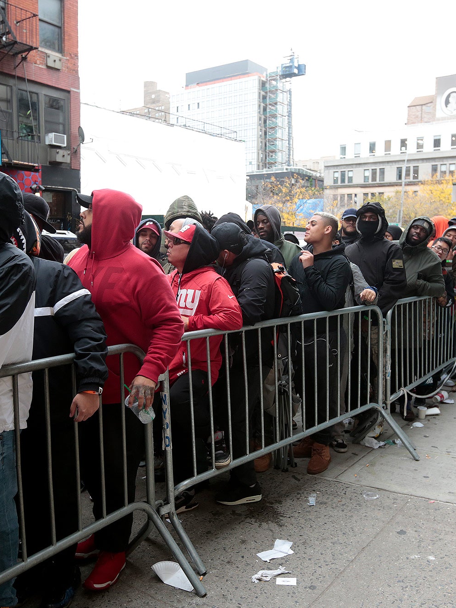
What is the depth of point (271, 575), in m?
3.262
